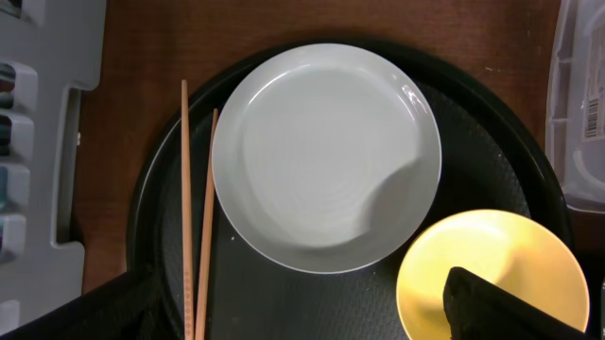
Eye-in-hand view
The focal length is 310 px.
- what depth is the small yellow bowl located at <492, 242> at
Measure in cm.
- Its depth is about 24.5cm.
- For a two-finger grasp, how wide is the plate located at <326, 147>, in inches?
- 7.3in
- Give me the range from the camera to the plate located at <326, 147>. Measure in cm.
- 26.8cm from the camera.
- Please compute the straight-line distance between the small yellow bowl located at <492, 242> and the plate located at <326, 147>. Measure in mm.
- About 155mm apart.
